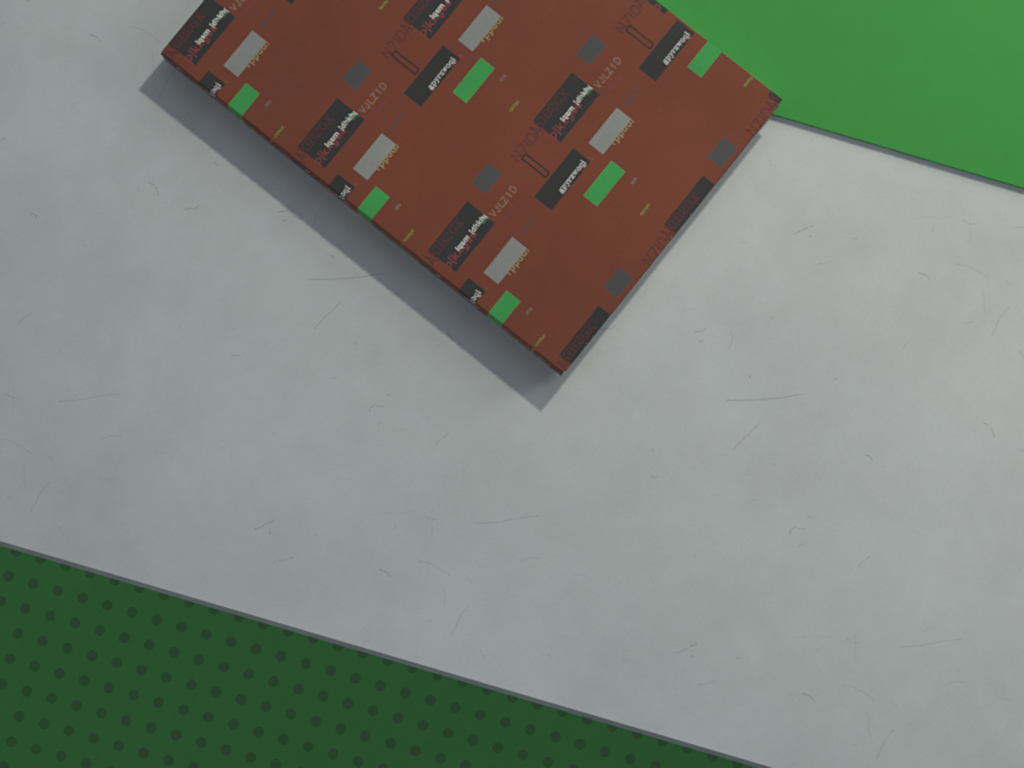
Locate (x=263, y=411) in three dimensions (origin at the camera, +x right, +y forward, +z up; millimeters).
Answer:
(-105, 796, -12)

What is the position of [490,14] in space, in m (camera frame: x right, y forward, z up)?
(-0.009, 0.794, 0.156)

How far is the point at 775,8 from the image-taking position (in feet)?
2.646

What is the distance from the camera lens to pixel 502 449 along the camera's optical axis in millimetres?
794

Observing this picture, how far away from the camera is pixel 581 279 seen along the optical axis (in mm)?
785

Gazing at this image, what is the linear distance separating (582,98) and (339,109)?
0.335 ft

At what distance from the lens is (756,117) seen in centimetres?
79.0

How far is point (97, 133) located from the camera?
80.5 centimetres

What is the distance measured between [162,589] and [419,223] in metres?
0.188

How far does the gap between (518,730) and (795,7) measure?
72.9 cm

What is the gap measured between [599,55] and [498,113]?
49 mm

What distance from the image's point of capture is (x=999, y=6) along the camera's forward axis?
2.646ft

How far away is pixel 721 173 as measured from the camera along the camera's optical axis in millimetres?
788

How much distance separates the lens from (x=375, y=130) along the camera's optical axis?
790 millimetres

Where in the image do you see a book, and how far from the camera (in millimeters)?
[492,135], 790 millimeters
